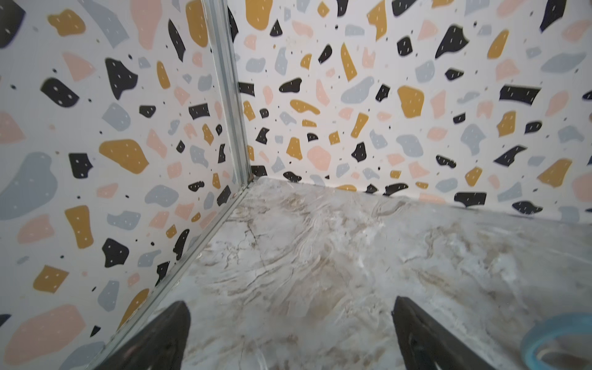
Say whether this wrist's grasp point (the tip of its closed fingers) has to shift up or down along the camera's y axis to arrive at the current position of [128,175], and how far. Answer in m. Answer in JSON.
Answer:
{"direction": "up", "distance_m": 0.073}

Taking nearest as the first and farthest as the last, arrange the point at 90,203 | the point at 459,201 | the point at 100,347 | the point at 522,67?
the point at 90,203
the point at 100,347
the point at 522,67
the point at 459,201

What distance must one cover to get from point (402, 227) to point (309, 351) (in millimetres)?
261

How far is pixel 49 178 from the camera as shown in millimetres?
220

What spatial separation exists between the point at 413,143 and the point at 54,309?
0.59 meters

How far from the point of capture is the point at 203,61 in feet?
1.30

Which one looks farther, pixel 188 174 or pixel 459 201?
pixel 459 201

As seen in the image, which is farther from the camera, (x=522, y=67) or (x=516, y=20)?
(x=522, y=67)

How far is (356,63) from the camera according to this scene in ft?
1.25

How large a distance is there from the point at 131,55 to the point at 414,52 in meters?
0.43

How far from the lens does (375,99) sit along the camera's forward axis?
0.40 m

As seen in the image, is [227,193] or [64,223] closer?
[64,223]

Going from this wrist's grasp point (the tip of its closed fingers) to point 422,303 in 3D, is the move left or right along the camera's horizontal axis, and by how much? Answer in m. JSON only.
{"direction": "right", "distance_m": 0.172}

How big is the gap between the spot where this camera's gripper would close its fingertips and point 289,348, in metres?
0.18

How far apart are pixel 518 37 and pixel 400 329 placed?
0.46 meters

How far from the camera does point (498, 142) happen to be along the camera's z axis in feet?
1.26

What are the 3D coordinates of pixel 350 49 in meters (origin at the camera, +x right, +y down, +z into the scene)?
(0.104, -0.240, 0.373)

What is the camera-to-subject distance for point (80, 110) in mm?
238

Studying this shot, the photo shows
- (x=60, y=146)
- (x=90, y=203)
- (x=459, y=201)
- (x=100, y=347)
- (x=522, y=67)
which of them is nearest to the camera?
(x=60, y=146)

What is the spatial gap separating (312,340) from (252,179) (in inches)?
15.74

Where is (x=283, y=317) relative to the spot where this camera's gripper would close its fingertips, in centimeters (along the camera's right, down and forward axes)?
(-1.2, 9.9, 17.1)

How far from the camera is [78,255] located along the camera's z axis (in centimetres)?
25.1

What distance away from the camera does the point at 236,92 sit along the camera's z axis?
0.46m

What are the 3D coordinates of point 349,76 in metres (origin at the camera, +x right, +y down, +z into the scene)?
(0.108, -0.206, 0.395)

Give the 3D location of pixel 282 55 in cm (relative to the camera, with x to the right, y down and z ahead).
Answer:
(-2.0, -25.1, 40.6)

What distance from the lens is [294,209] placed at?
43.5 centimetres

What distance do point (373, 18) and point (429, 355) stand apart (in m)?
0.43
